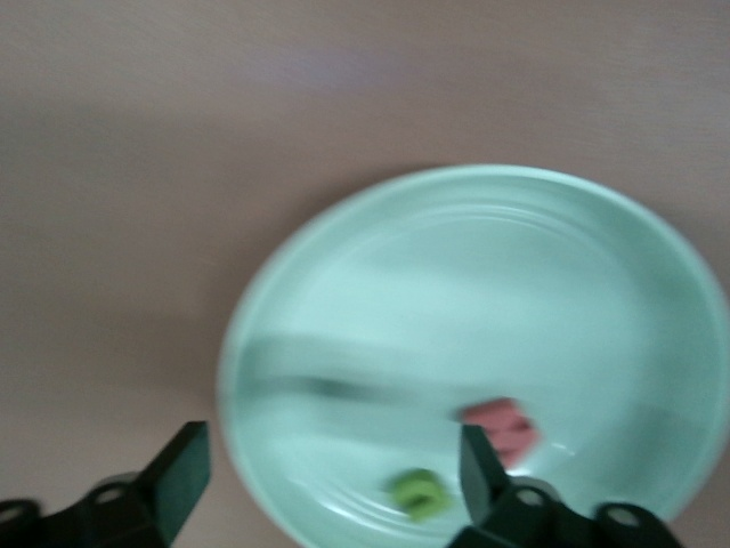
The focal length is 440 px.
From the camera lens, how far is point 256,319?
0.544 ft

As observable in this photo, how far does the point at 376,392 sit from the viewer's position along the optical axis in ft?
0.643

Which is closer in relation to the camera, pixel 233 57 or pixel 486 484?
pixel 486 484

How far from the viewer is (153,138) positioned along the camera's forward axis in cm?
17.0

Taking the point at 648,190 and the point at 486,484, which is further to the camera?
the point at 648,190

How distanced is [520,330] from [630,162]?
0.078 meters

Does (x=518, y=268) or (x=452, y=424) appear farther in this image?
(x=452, y=424)

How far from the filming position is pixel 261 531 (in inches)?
9.20

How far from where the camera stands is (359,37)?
157mm

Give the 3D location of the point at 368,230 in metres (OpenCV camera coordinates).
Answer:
(0.000, -0.017, 0.164)

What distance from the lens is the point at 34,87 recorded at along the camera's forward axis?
16.5 centimetres

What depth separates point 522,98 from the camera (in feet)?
0.531

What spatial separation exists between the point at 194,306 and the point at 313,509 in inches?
4.27

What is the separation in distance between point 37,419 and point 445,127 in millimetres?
235

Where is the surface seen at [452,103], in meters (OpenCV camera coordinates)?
(0.031, -0.064, 0.163)

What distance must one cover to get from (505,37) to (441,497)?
0.199 metres

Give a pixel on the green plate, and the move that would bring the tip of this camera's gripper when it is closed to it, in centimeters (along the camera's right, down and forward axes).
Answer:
(479,263), offset (5.5, -6.5, 1.1)

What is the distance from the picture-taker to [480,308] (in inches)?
7.17
